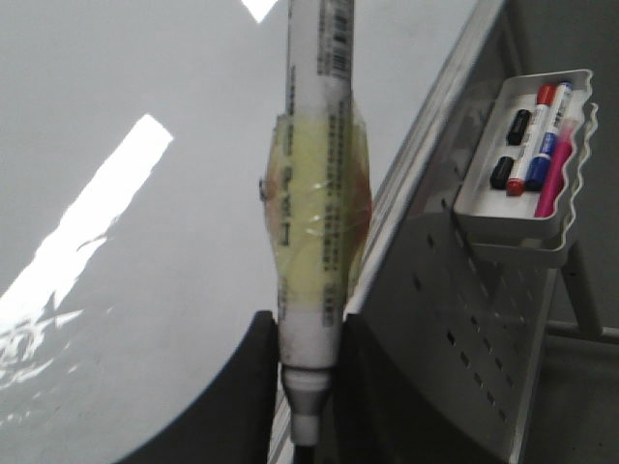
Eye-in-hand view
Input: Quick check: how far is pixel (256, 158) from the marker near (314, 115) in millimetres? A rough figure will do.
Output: 163
